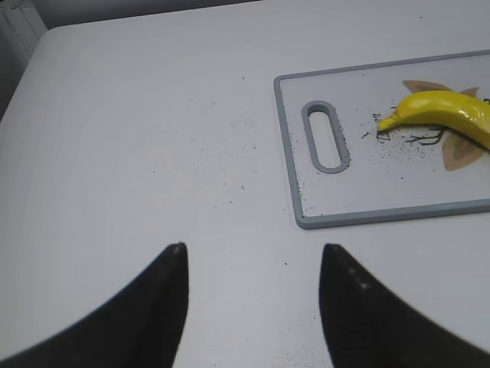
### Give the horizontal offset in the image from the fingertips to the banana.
21.9 centimetres to the right

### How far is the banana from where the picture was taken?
39.4 centimetres

